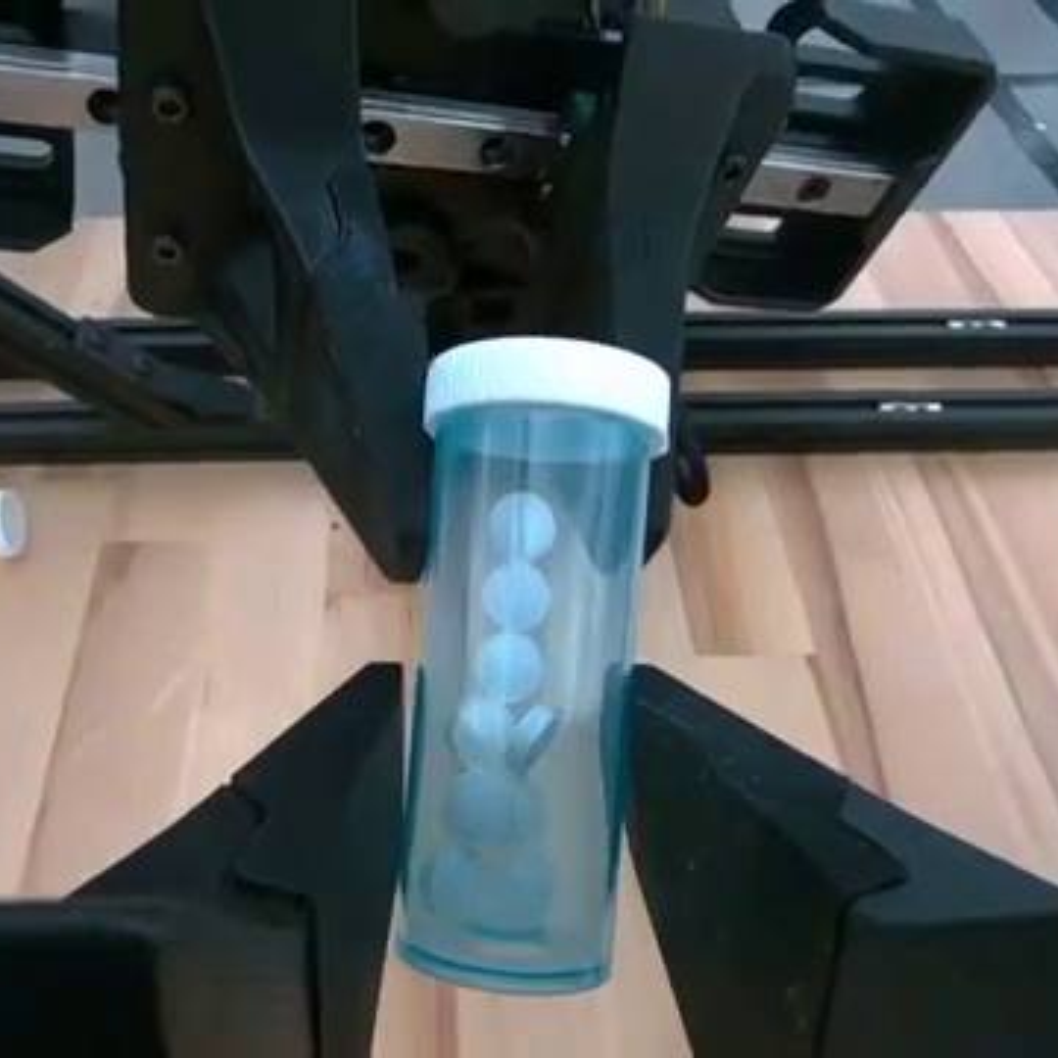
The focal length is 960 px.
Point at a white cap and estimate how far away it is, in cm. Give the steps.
Position in the image: (562, 371)
Edge pixels: (426, 379), (671, 402)
Apparent size = √((671 - 426)² + (402 - 379)²) = 246 px
Physical size ≈ 2.7 cm
Distance = focal length × physical size / apparent size = 960 × 2.7 / 246 = 10.5 cm
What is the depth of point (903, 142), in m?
0.17
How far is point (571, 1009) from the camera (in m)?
0.28
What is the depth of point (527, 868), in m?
0.09
